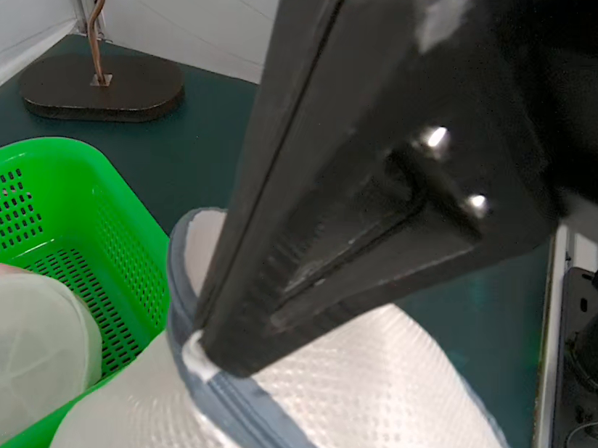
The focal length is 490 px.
farther from camera (pixel [43, 48] vs pixel [525, 400]): Pixel [43, 48].
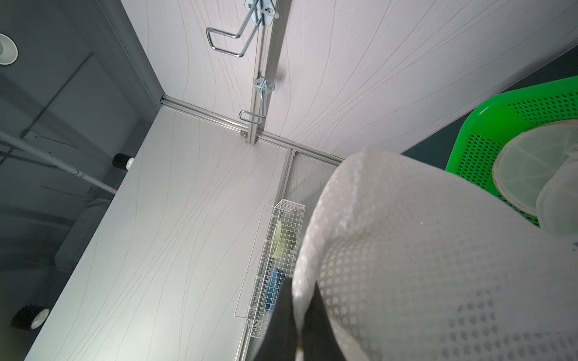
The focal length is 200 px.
farther from camera (pixel [426, 104] vs pixel [162, 82]): Pixel [162, 82].
